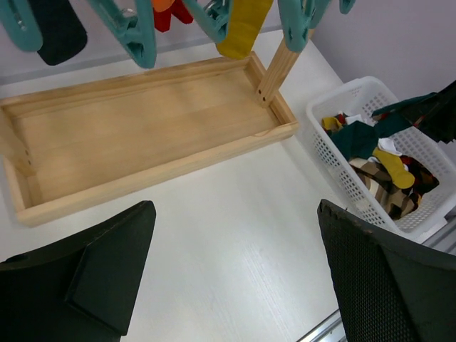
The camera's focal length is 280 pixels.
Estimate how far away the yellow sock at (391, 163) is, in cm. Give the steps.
Physical span ≈ 10.6 cm
Edges: (380, 149), (409, 187)
Span in the image = √((409 − 380)² + (187 − 149)²) = 48 px
Distance from the camera = focal length × physical span ÷ span in the image = 280 × 10.6 ÷ 48 = 61.8 cm
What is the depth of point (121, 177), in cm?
53.9
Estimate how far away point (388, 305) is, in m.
0.08
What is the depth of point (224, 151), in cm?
56.7
